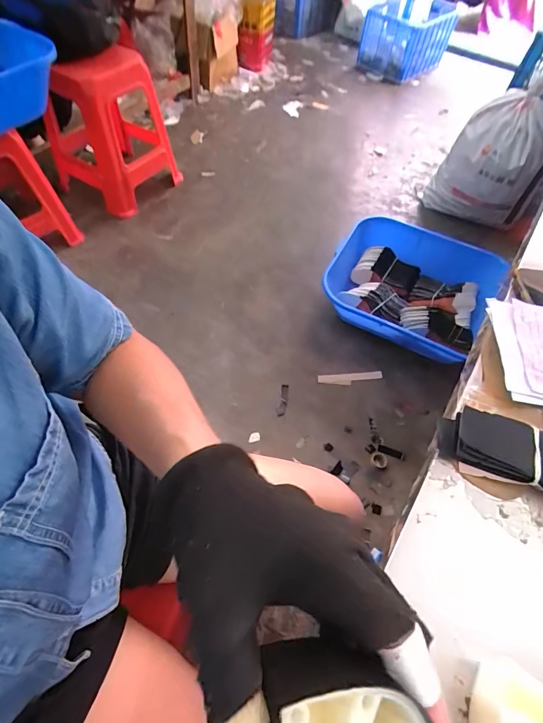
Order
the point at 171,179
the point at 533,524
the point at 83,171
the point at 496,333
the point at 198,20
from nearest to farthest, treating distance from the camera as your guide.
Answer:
the point at 533,524, the point at 496,333, the point at 83,171, the point at 171,179, the point at 198,20

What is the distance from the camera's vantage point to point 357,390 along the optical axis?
1.220 m

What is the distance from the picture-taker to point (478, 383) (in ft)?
1.330

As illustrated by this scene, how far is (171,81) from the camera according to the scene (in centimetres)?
197.8

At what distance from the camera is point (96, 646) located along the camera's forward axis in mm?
359

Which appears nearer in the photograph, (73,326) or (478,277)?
(73,326)

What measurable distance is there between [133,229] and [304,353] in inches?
36.29

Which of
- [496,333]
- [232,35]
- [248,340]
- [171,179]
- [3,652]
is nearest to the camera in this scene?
[3,652]

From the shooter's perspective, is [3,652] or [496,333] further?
[496,333]

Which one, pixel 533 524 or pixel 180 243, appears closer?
pixel 533 524

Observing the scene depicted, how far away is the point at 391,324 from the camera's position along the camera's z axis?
1.183 m

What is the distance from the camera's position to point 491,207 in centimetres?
152.9

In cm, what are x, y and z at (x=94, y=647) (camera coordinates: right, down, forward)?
(-17.0, 27.6, 35.7)

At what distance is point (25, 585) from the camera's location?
0.691 feet

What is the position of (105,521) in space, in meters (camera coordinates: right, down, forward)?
(-0.162, 0.156, 0.362)

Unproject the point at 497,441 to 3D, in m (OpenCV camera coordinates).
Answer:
(0.209, 0.074, 0.343)

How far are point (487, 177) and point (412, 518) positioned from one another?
1579mm

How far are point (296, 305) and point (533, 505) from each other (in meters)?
1.086

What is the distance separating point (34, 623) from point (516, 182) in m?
1.761

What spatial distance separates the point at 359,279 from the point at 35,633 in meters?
1.386

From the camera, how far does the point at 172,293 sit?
1.413 m

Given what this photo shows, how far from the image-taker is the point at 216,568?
5.80 inches

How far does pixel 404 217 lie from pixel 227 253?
0.915 m
